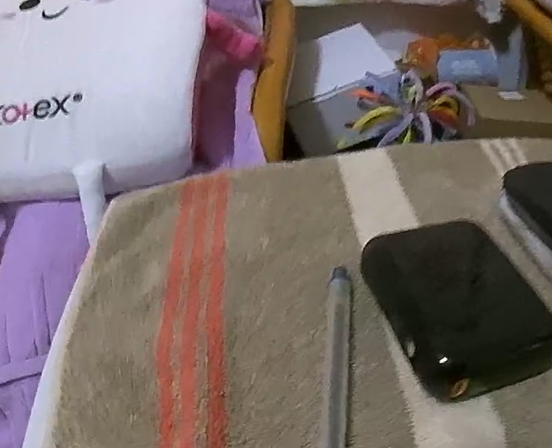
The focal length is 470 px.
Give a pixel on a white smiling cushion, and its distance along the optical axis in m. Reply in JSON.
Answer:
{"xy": [54, 85], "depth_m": 0.435}

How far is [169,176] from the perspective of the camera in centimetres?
46.2

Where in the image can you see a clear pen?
(336, 422)

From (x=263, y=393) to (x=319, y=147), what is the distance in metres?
0.47

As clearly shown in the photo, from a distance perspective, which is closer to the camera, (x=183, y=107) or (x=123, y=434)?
(x=123, y=434)

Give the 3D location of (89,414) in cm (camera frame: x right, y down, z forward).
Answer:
(-7.7, 7.3, 16.9)

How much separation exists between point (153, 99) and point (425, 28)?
25.57 inches

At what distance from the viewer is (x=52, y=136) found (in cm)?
43.2

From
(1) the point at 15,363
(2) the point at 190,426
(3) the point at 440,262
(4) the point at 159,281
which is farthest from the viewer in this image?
(1) the point at 15,363

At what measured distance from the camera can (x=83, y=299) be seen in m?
0.22

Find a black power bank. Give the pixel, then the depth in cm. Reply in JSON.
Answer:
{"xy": [461, 316], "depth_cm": 16.4}

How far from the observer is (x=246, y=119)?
1.512 ft

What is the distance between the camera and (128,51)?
435 mm

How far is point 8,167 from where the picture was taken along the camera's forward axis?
1.417 feet

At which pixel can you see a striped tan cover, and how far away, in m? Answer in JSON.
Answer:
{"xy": [230, 354], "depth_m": 0.186}

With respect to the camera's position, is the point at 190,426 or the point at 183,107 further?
the point at 183,107

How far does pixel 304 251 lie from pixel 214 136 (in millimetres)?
272

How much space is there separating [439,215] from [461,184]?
3.8 centimetres

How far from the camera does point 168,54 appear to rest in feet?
1.41

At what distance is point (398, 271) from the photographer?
18.6 centimetres

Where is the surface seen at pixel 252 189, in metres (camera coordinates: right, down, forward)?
(-0.014, -0.021, 0.282)
